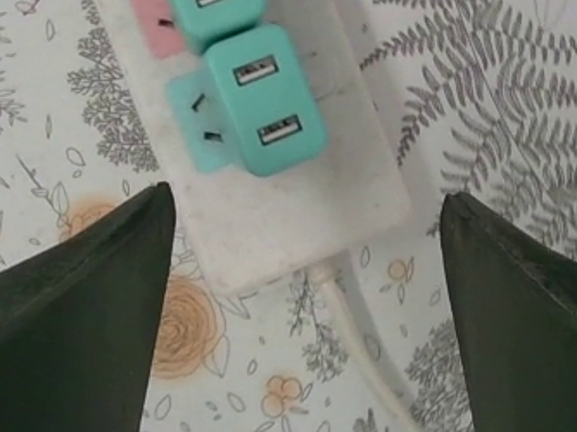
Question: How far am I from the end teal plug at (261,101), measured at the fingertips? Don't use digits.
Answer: Five centimetres.

